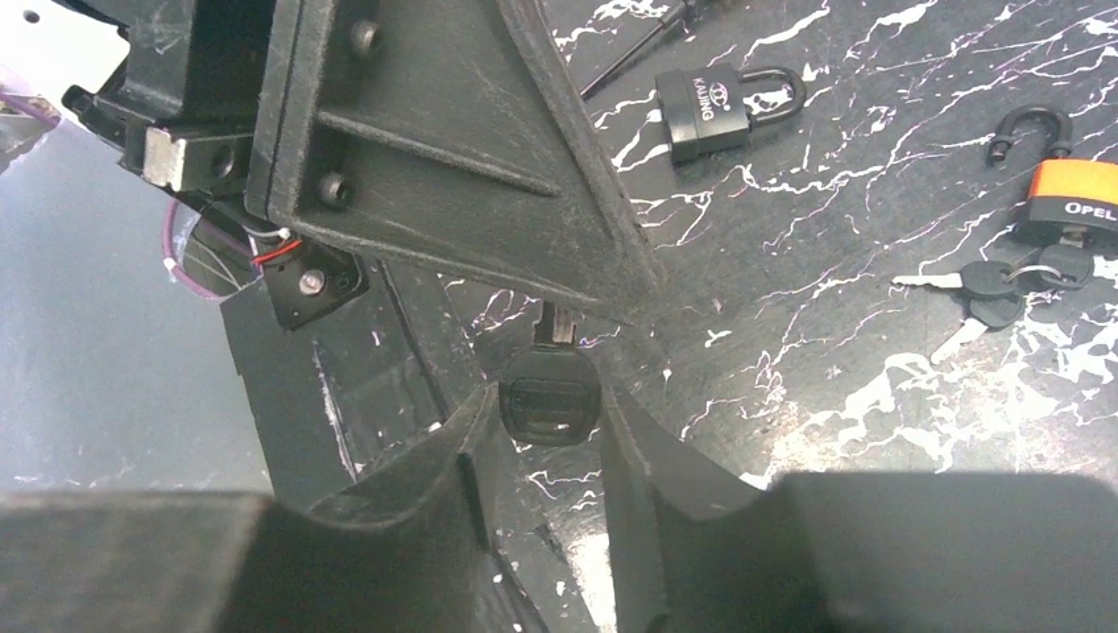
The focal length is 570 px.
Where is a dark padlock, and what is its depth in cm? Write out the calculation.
Pixel: (719, 104)
Endpoints: (663, 119), (804, 87)
Span in pixels = sqrt((804 - 663)**2 + (119 - 87)**2) = 145 px
Actual span ~ 8.9 cm
Distance from the camera = focal length * actual span / span in pixels = 570 * 8.9 / 145 = 35.0 cm
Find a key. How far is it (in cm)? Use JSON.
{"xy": [551, 406], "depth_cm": 14.9}
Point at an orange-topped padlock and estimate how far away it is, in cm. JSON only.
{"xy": [1073, 198], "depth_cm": 27.8}
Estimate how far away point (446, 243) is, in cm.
12.5
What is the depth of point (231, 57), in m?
0.099
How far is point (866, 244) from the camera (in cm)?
31.8
